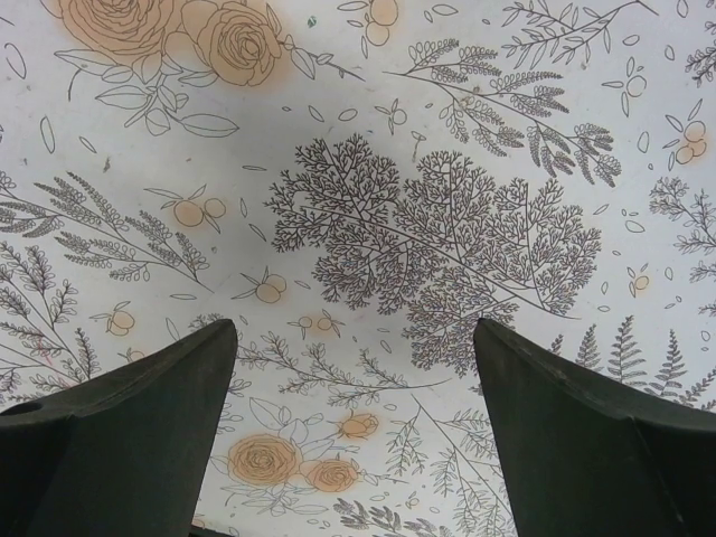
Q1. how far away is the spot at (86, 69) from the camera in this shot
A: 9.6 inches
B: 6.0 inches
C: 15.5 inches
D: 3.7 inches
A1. B

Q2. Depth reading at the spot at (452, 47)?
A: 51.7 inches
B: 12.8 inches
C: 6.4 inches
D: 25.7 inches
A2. C

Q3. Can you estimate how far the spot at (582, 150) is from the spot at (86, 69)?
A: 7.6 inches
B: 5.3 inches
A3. A

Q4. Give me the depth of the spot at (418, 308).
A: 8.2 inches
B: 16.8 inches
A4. A

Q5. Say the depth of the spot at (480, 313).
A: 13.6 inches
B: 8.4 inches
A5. B

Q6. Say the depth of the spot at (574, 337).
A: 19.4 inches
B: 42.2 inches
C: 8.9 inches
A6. C

